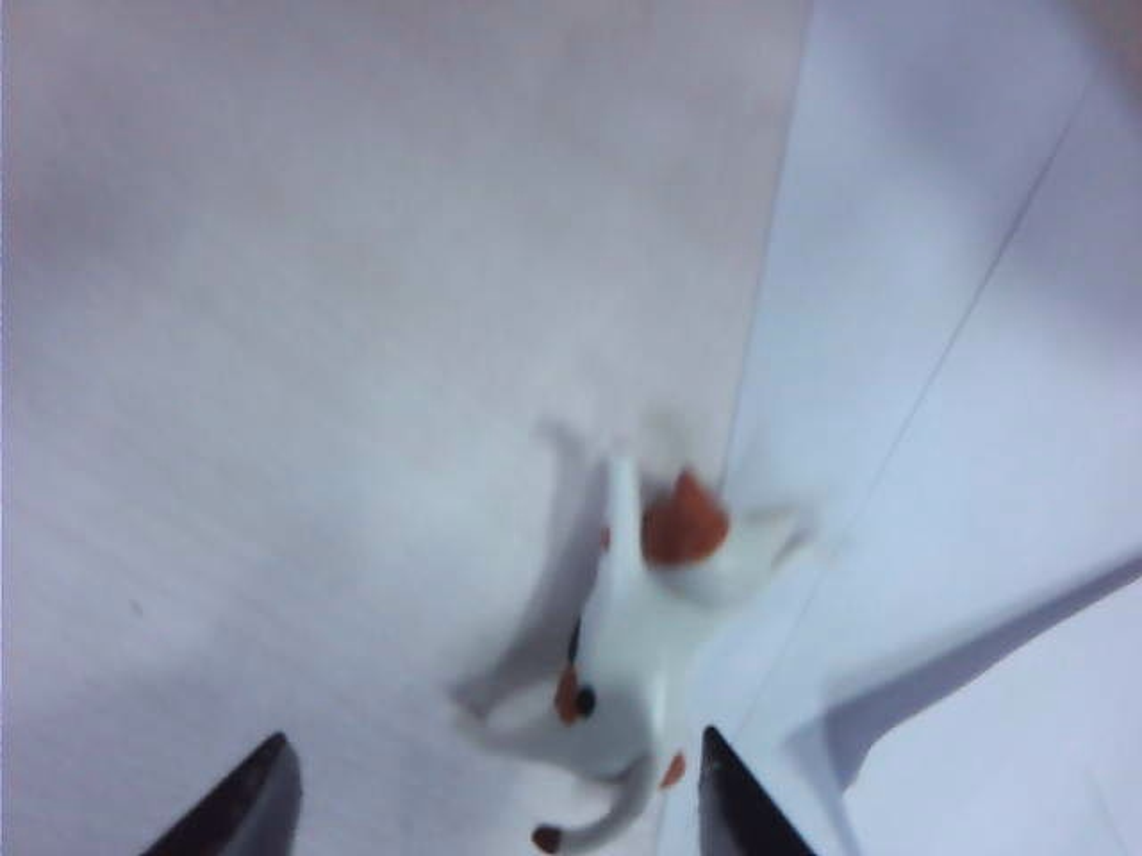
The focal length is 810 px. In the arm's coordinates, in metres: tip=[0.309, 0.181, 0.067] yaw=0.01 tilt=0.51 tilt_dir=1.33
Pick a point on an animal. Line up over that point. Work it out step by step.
Animal: at (636, 689)
Going straight down, the gripper lands at: (499, 648)
Offset right in the image ~ 0.019 m
Offset up in the image ~ -0.001 m
Image right, in the arm's axes = (cos(yaw), sin(yaw)) = (cos(0.01), sin(0.01)) = (1.000, 0.010)
Image up, in the arm's axes = (-sin(yaw), cos(yaw)) = (-0.010, 1.000)
Move = offset right * image right + offset up * image up = 0.019 * (1.000, 0.010) + (-0.001) * (-0.010, 1.000) = (0.019, -0.001) m
Goal = tip + move = (0.309, 0.181) + (0.019, -0.001) = (0.328, 0.180) m
Length of the move = sqrt(0.019**2 + (-0.001)**2) = 0.019 m
Already lined up (within 0.02 m)? 0.019 < 0.02, so yes
